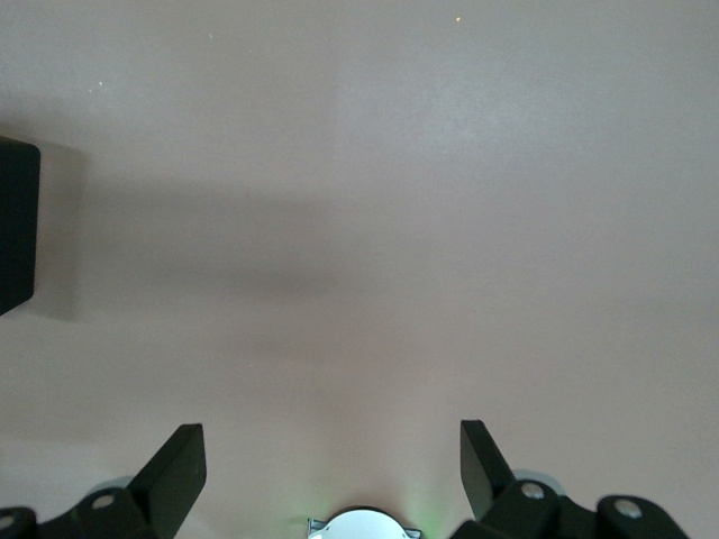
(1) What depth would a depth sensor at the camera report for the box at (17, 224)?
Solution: 55.2 cm
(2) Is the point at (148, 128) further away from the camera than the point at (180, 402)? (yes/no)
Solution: No
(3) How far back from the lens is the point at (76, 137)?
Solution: 56.8 cm
